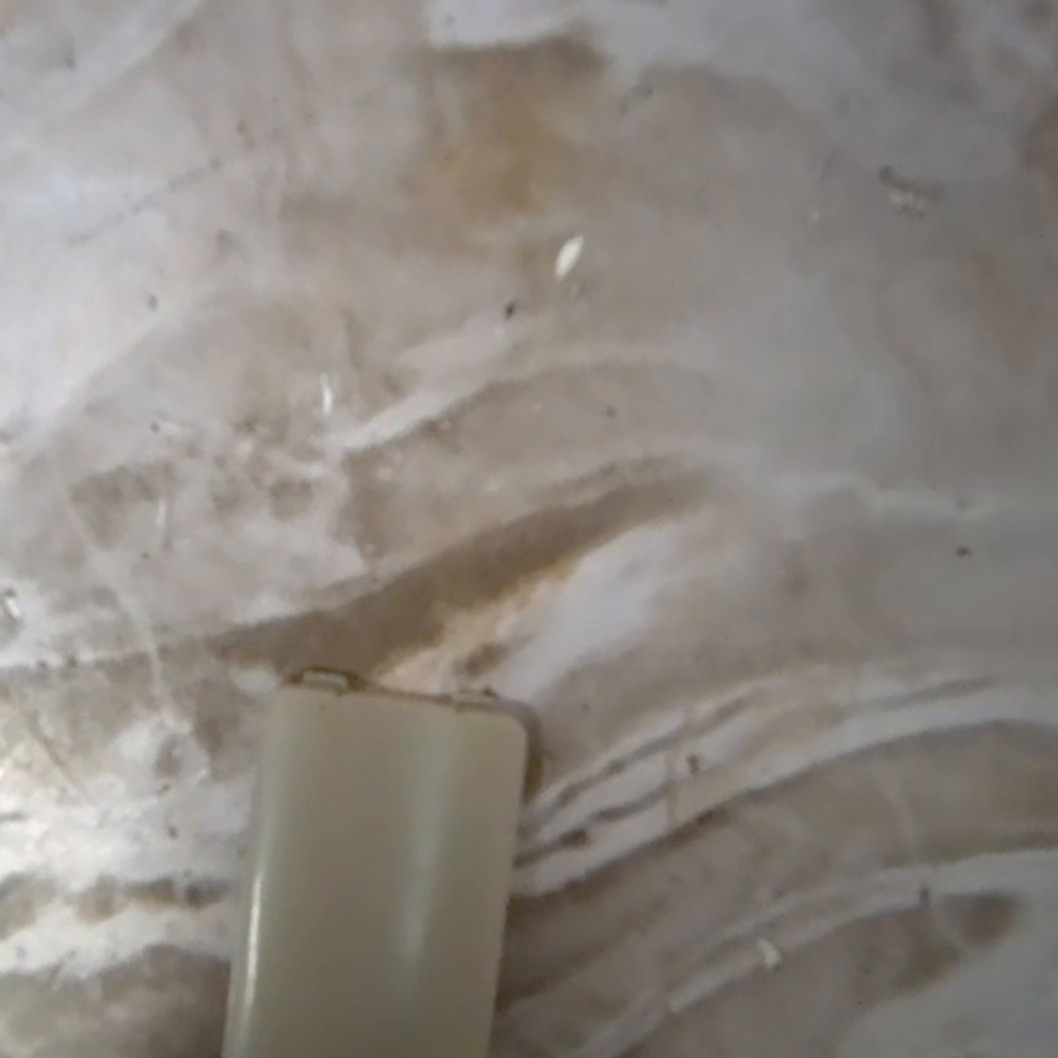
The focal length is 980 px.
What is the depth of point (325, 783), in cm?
8.6
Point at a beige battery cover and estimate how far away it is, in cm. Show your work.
Location: (387, 780)
Edge pixels: (227, 1020), (485, 1053)
Size in pixels = √((485 − 227)² + (1053 − 1020)²) = 260 px
Physical size ≈ 2.4 cm
Distance from the camera = focal length × physical size ÷ size in pixels = 980 × 2.4 ÷ 260 = 9.0 cm
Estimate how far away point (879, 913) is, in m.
0.092
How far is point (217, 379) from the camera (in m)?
0.084
